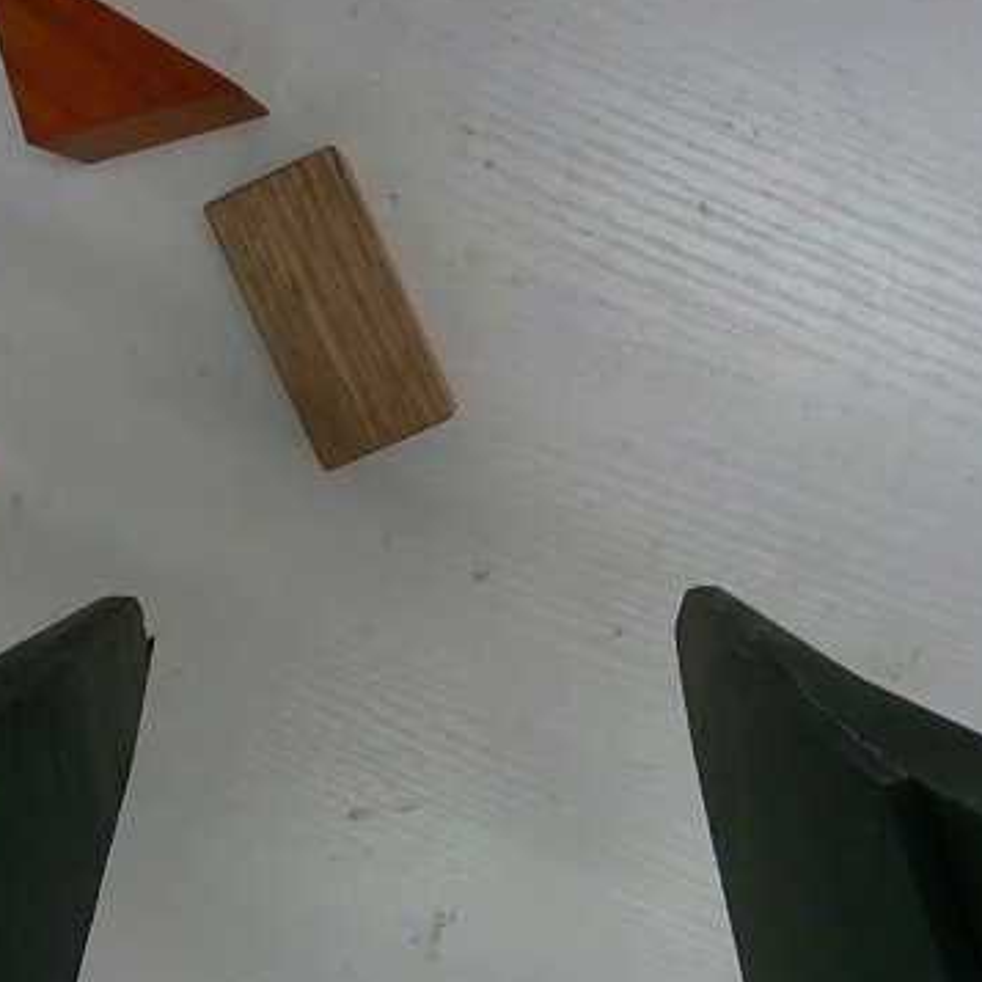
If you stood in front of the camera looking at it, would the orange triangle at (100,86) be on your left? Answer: no
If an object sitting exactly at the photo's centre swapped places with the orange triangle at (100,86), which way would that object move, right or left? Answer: left
